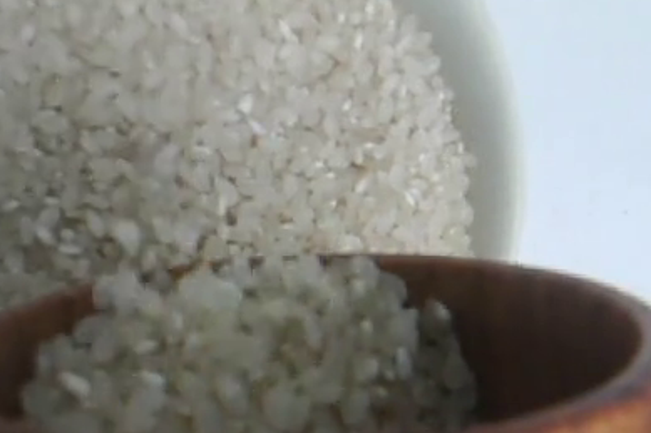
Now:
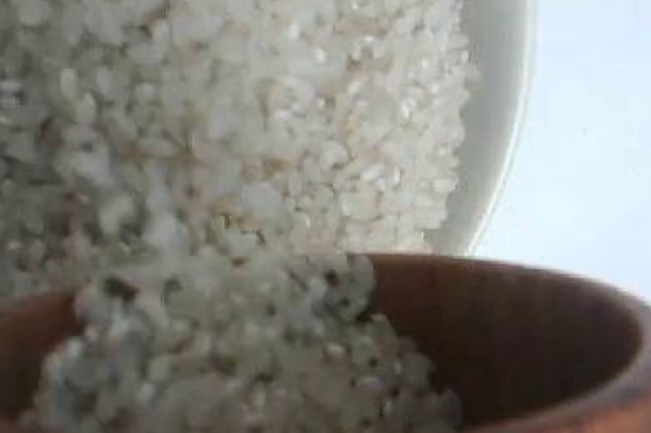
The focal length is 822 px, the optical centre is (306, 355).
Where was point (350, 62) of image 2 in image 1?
[354, 167]
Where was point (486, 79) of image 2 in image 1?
[483, 163]
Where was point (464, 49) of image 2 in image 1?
[458, 141]
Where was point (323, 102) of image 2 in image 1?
[335, 203]
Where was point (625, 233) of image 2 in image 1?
out of view
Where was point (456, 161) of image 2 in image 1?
[468, 238]
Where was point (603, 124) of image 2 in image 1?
[649, 203]
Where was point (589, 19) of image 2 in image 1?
[610, 111]
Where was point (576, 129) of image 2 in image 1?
[621, 211]
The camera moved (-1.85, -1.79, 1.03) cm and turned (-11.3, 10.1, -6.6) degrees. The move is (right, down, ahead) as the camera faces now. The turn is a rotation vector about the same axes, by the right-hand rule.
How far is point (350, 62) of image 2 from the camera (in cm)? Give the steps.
Match in image 1: (354, 167)
Lens distortion: small
Without the rotation = (354, 167) rotated by (11.3, -10.1, 6.6) degrees = (240, -16)
Shift in x = 240 - 350 = -110 px
Pixels from centre = 240 - 306 = -66 px
Depth = (focal length * move right - pixels from centre * move ahead) / shift = (822 * (-1.85) - (-66) * 1.03) / (-110) = (-1520.7 - (-67.98)) / (-110) = -1452.72 / (-110) = 13.2 cm
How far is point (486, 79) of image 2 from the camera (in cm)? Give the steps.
Match in image 1: (483, 163)
Lens distortion: small
Without the rotation = (483, 163) rotated by (11.3, -10.1, 6.6) degrees = (373, 4)
Shift in x = 373 - 486 = -113 px
Pixels from centre = 373 - 306 = 67 px
Depth = (focal length * move right - pixels from centre * move ahead) / shift = (822 * (-1.85) - 67 * 1.03) / (-113) = (-1520.7 - 69.01) / (-113) = -1589.71 / (-113) = 14.1 cm
